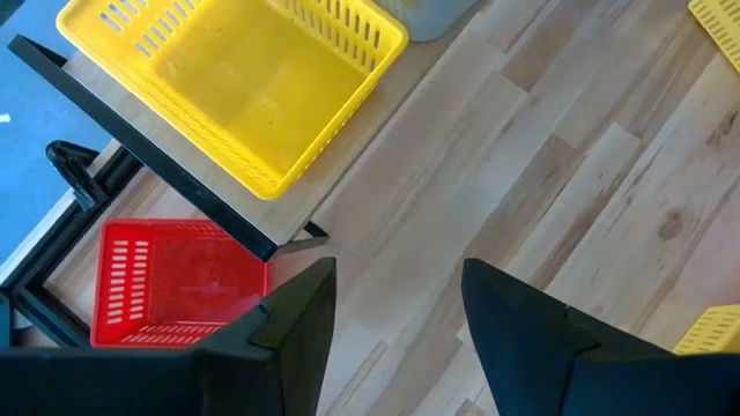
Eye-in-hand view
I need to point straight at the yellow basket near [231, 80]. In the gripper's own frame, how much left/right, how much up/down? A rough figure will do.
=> Left by 10 centimeters, up by 5 centimeters
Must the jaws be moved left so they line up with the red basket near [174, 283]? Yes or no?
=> Yes
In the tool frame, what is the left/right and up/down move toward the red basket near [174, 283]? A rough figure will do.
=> Left by 21 centimeters, down by 14 centimeters
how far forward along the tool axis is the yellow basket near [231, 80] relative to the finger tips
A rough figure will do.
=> 16 centimeters
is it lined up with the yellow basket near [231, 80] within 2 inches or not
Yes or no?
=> No
